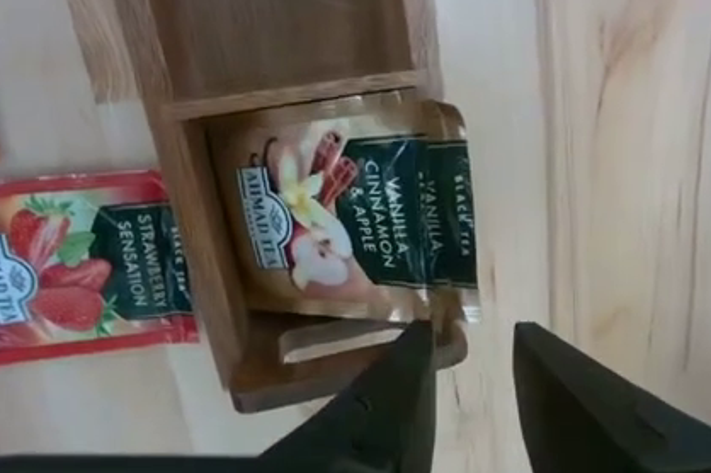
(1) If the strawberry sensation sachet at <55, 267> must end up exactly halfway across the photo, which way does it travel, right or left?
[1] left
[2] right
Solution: 2
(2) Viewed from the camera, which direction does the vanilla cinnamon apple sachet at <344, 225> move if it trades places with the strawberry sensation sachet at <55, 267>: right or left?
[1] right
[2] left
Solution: 2
